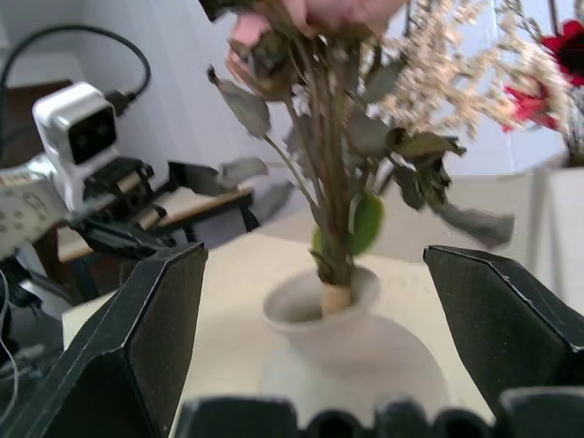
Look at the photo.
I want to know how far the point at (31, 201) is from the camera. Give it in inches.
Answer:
It's roughly 11.1 in from the lens.
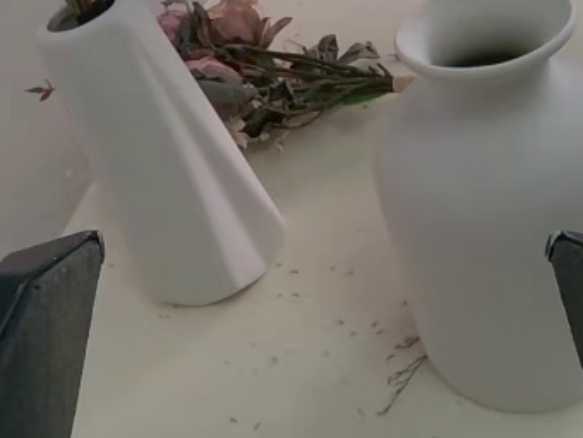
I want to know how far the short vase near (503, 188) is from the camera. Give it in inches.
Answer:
It's roughly 6.9 in from the lens.
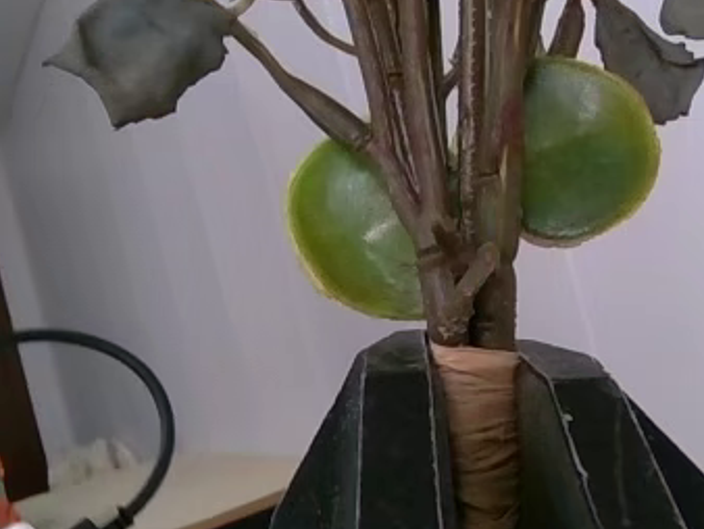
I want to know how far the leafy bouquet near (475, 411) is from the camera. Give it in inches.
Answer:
It's roughly 3.3 in from the lens.
